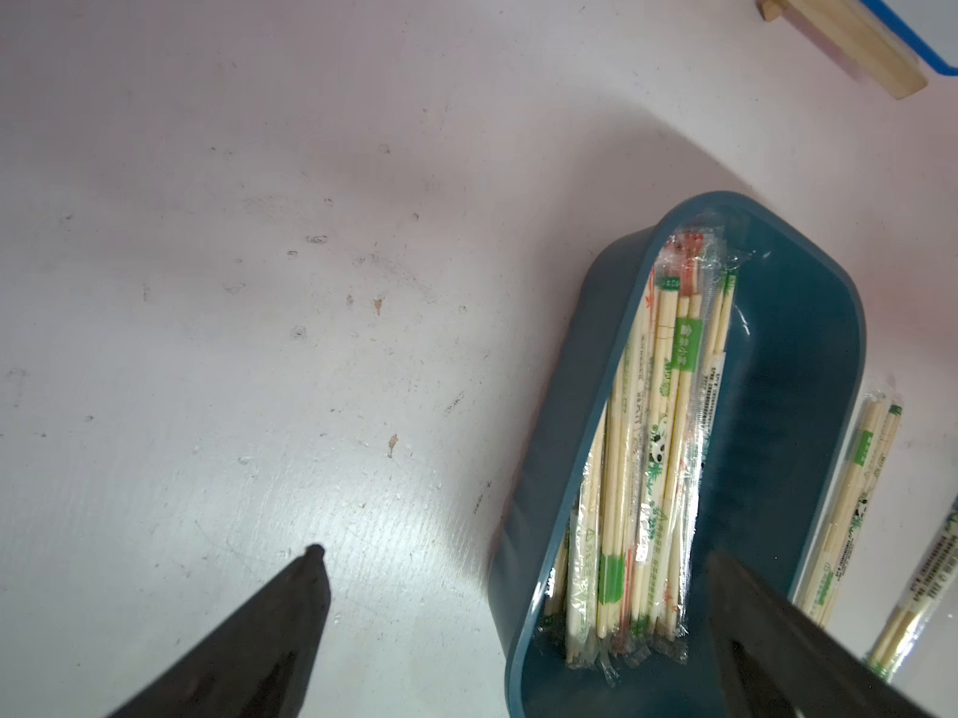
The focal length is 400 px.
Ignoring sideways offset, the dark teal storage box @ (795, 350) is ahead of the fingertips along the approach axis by 162 mm.
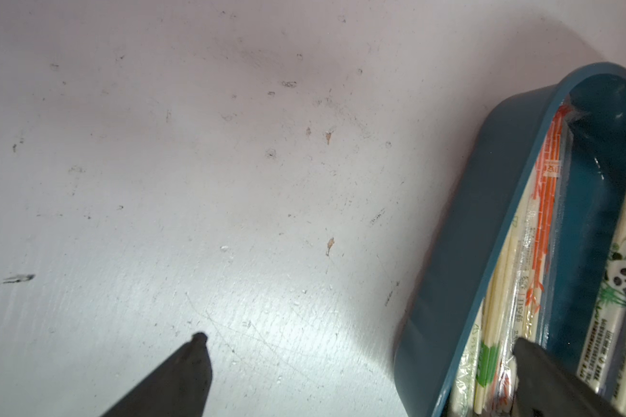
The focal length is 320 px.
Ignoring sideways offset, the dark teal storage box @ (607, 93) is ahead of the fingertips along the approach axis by 135 mm.
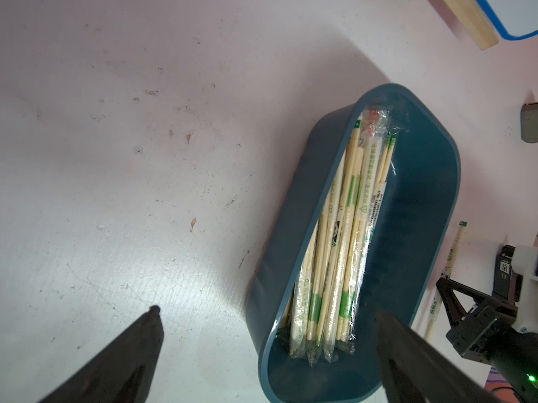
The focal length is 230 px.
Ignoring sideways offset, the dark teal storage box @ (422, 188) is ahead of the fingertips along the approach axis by 167 mm.
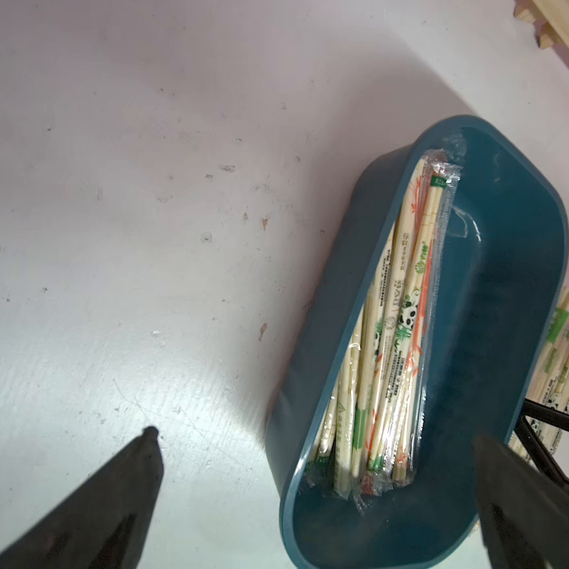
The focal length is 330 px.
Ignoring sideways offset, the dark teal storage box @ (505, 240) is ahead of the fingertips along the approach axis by 188 mm.
